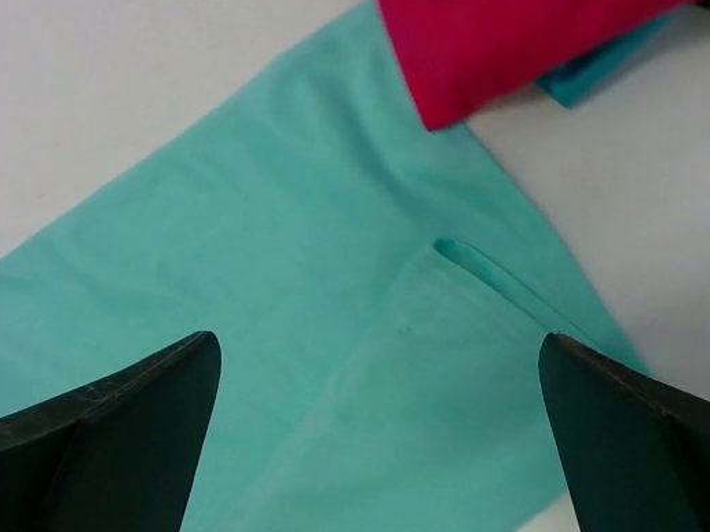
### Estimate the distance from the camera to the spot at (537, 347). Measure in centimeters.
28.3

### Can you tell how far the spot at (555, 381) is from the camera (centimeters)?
13.0

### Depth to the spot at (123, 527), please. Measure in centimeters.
9.7

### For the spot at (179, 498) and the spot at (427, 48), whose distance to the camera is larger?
spot at (427, 48)

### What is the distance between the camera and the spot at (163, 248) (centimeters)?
36.0

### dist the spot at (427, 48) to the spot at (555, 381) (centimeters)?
20.9

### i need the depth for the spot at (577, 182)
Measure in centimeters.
28.7

